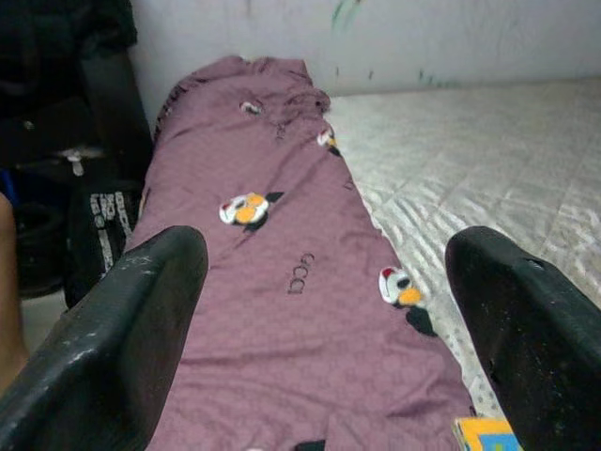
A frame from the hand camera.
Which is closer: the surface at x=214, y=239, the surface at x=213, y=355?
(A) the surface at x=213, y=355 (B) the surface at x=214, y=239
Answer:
A
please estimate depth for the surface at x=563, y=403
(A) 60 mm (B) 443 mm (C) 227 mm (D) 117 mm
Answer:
A
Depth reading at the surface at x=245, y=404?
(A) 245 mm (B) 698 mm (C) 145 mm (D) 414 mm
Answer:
D
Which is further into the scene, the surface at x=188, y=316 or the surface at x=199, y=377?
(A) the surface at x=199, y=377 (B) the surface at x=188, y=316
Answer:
A
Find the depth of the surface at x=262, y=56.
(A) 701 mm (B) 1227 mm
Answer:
B
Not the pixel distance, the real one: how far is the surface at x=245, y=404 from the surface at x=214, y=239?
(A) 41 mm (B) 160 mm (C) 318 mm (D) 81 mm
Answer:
C
